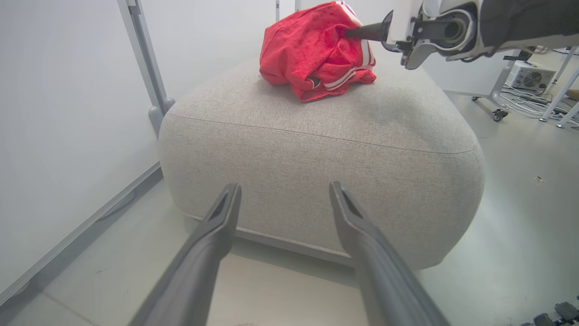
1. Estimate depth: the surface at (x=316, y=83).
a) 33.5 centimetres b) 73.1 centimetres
a
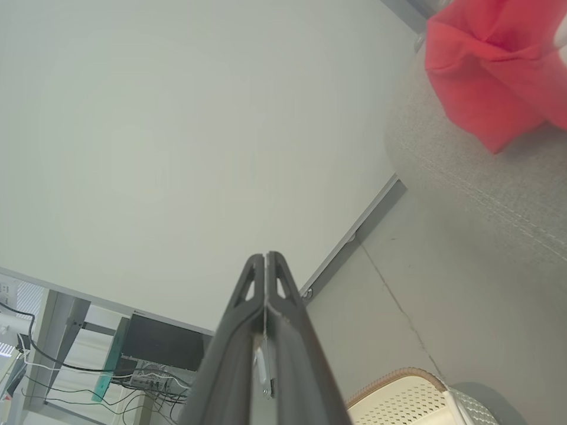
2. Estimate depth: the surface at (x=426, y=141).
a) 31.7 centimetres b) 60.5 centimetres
a
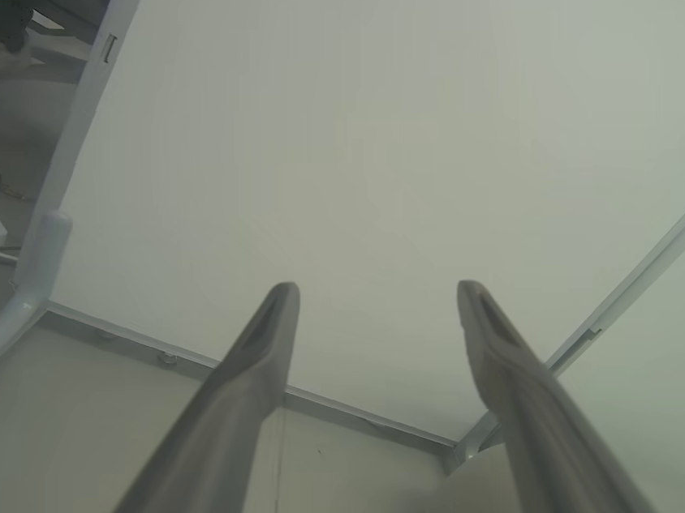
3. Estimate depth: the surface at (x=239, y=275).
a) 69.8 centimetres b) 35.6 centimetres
a
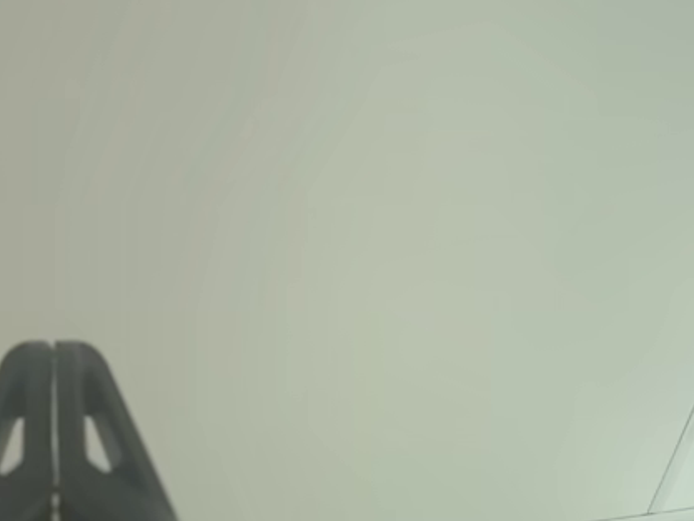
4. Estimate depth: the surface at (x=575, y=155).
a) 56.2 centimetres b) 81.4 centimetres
b
